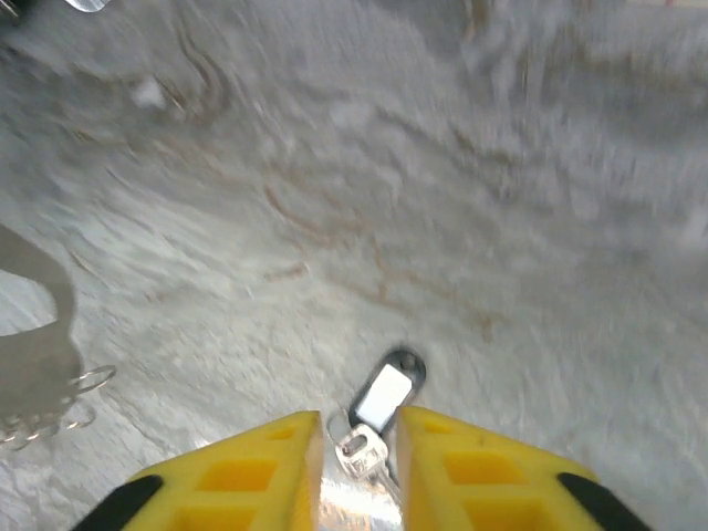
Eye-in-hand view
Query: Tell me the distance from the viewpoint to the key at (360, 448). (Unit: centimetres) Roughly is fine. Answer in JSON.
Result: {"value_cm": 21}
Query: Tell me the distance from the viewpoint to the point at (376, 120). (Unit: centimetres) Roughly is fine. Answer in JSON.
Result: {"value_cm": 23}
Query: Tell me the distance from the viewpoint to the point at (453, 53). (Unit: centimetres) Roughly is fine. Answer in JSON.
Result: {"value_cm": 22}
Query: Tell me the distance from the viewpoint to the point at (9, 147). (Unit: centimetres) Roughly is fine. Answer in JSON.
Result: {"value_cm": 29}
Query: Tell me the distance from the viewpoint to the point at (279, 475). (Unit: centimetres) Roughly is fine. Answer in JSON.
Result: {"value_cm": 7}
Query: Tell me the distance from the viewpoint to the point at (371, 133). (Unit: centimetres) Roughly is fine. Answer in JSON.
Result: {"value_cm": 23}
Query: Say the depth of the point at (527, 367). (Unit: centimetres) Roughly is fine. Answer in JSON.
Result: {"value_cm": 19}
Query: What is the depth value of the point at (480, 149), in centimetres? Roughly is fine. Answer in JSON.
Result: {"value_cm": 21}
